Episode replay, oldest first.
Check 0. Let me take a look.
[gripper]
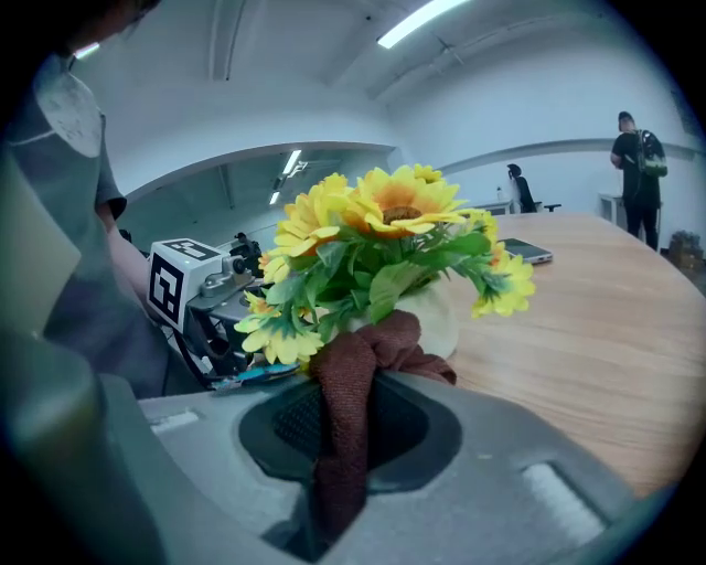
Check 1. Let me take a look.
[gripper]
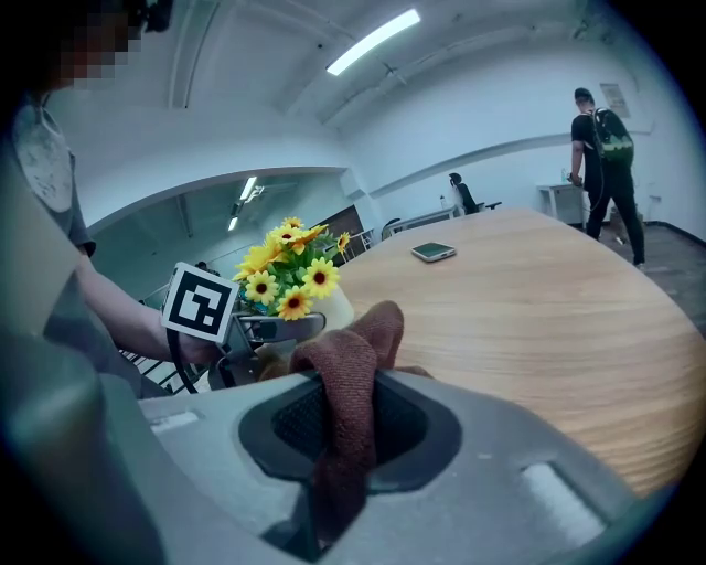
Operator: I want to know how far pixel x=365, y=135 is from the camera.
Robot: roughly 8.4 ft
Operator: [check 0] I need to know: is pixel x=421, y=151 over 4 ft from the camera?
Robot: yes
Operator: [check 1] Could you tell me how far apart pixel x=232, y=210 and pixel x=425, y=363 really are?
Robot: roughly 19.0 ft
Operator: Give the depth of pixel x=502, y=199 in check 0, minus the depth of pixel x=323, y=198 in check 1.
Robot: -8.2 ft
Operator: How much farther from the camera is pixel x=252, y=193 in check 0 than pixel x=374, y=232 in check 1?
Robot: 3.8 ft
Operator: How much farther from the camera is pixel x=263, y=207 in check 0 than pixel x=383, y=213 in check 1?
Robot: 6.9 ft
